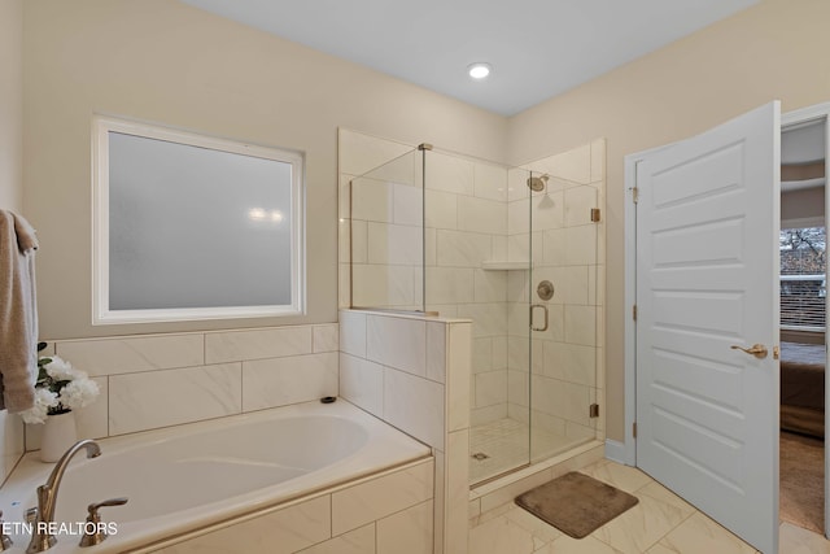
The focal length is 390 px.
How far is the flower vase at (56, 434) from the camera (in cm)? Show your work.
Endpoints: (56, 414), (56, 462)
Real size ~ 19.9 cm
Size in the image = 462 - 414 = 48 px
Distance = focal length * real size / size in the image = 390 * 19.9 / 48 = 161.7 cm
